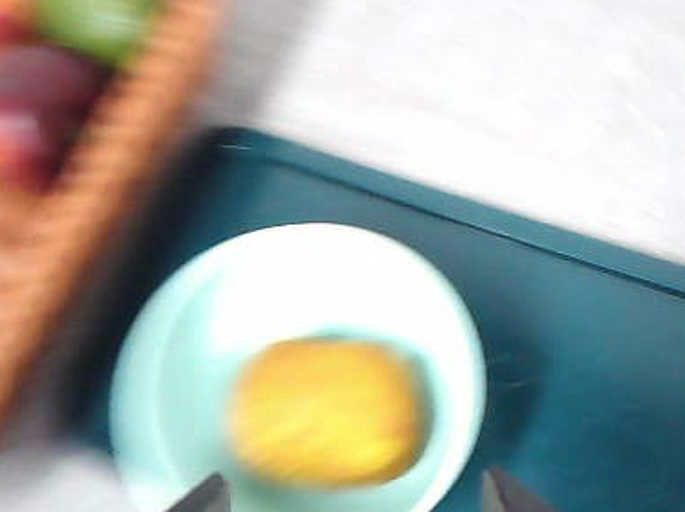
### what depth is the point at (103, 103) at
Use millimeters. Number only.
346

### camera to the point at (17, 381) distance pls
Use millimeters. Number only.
334

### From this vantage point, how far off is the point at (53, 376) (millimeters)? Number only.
357

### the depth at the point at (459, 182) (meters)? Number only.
0.353

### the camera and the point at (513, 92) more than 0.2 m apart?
yep

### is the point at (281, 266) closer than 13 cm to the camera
nope

